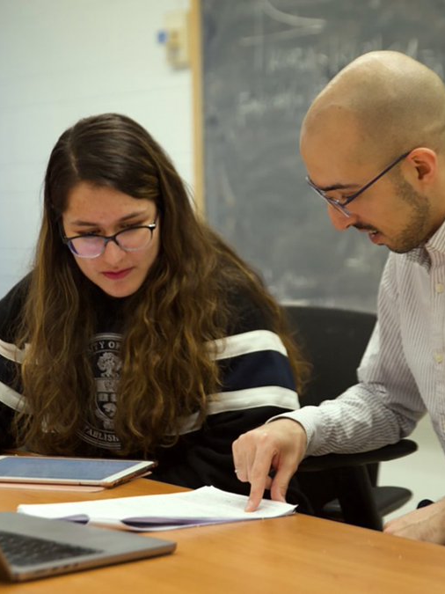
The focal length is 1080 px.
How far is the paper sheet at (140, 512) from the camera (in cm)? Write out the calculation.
Edges: (18, 507), (295, 512)
Physical size ≈ 32.7 cm
Size in pixels = √((295 − 18)² + (512 − 507)²) = 277 px
Distance = focal length × physical size / size in pixels = 1080 × 32.7 / 277 = 127.5 cm
